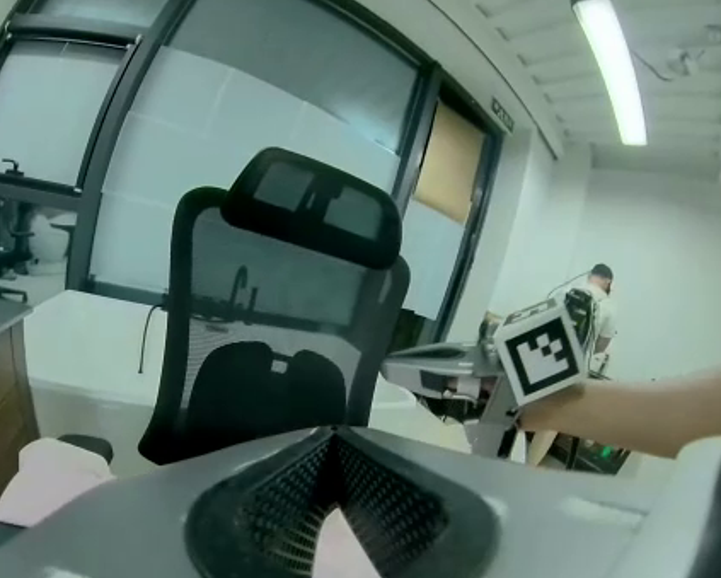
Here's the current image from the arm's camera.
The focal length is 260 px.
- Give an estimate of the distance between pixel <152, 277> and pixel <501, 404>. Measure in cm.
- 144.8 cm.
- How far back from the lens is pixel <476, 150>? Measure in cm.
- 201.4 cm.
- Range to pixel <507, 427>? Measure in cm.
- 20.0 cm.
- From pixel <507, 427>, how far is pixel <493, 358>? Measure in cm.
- 6.5 cm.
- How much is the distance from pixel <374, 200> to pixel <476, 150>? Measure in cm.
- 204.3 cm.
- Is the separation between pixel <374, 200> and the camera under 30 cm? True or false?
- False.
